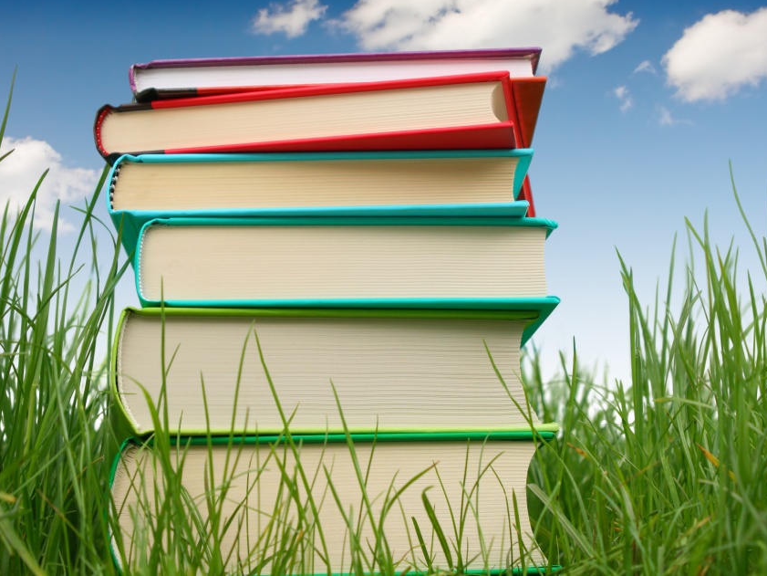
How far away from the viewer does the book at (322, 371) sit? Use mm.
334 mm

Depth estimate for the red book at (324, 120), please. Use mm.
362 mm

